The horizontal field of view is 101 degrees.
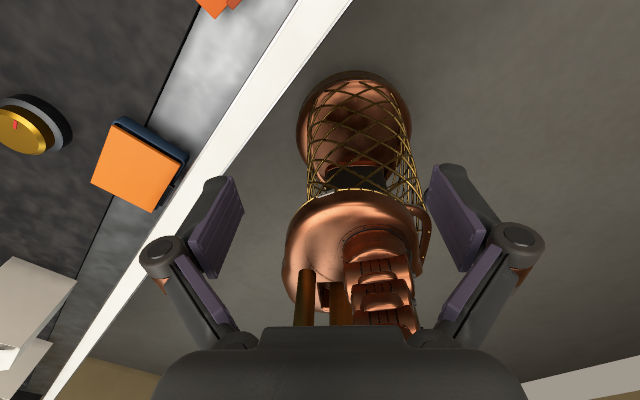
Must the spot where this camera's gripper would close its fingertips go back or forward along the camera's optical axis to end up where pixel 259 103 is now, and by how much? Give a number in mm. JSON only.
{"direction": "forward", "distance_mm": 227}

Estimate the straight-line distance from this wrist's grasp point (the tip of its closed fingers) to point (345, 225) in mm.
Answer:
512

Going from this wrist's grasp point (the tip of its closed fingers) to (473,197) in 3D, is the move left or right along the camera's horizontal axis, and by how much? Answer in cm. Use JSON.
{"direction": "right", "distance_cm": 5.4}

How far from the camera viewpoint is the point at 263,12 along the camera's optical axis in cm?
41.9

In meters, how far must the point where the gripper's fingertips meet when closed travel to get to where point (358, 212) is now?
0.492

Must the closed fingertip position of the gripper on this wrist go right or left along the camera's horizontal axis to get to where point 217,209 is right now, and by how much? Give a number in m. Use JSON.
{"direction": "left", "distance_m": 0.050}

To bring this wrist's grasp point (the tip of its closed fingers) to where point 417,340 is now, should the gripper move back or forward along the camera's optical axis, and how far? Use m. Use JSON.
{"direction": "back", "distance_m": 0.072}

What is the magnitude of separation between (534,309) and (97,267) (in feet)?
10.774

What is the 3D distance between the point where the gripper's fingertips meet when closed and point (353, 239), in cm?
51.9

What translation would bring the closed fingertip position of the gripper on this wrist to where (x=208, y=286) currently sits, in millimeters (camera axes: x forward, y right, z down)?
(-52, -41, 33)

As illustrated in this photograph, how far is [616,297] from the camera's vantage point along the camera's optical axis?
92.03 inches

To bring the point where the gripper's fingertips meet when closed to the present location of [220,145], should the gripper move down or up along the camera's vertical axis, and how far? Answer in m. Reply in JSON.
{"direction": "up", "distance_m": 0.077}

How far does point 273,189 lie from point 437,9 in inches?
48.05

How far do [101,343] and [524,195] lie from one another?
15.104 ft

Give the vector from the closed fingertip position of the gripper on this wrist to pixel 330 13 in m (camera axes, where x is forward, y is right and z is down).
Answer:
(0.162, 0.006, -0.204)

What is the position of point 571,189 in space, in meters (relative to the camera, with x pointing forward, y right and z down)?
(1.636, 1.547, -0.065)

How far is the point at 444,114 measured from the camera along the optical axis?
53.83 inches

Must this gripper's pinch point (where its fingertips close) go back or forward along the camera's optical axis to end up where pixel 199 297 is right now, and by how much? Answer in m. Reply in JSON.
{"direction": "back", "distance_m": 0.056}

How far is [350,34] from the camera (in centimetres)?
115.9

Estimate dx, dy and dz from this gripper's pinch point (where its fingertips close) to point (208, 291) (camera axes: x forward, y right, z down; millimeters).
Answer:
(-55, -40, 33)
